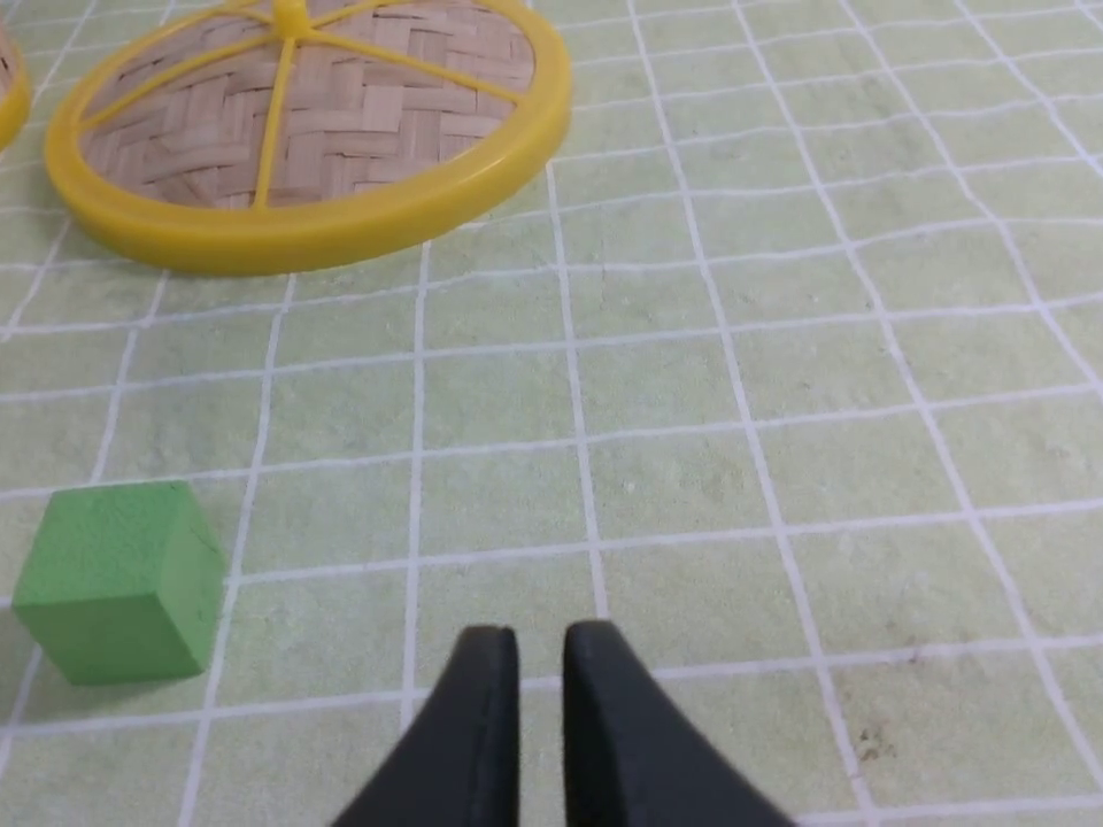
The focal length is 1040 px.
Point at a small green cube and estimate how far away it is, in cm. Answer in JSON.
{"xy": [116, 599], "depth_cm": 23.7}
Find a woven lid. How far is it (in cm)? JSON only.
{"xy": [407, 76], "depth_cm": 41.9}
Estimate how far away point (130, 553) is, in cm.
24.5
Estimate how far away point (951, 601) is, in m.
0.25
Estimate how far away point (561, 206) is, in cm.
39.0
